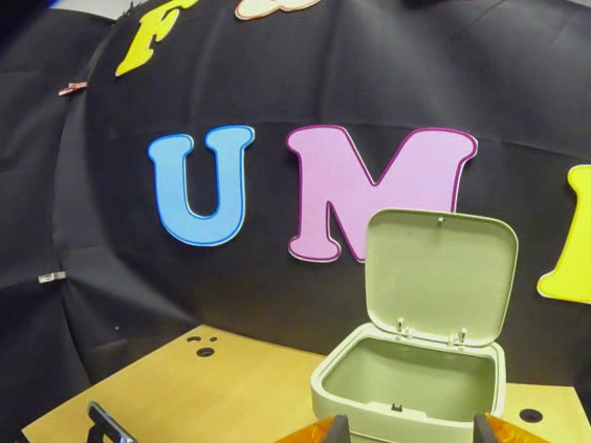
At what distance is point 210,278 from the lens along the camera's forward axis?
34.16 inches

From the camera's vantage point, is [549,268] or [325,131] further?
[325,131]

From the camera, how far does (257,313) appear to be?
83.5 cm

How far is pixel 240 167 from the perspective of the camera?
2.379 ft

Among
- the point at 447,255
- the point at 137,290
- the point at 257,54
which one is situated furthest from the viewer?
the point at 137,290

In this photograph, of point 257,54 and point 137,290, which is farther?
point 137,290

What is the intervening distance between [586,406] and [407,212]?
2.309 ft

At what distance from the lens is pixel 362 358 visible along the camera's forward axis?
448 millimetres

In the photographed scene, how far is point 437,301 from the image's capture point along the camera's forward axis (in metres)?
0.387

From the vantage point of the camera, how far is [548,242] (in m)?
0.453

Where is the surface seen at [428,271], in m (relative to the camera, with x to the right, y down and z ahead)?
(0.162, 0.069, 0.387)

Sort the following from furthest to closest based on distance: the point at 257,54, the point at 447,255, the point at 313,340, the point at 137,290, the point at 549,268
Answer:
the point at 137,290 → the point at 313,340 → the point at 257,54 → the point at 549,268 → the point at 447,255

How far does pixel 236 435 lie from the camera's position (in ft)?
1.693

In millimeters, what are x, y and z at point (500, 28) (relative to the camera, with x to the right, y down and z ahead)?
(302, -415, 427)

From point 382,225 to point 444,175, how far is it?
0.672 ft

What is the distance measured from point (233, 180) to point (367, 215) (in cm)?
31.5

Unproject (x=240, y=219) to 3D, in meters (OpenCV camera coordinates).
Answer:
(-0.125, -0.008, 0.757)

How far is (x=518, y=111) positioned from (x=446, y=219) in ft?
0.951

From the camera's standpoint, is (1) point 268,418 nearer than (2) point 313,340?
Yes

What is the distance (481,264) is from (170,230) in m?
0.765

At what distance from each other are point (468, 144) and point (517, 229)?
0.189m

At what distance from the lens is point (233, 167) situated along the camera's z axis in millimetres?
733

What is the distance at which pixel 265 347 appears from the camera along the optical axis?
86.3 centimetres
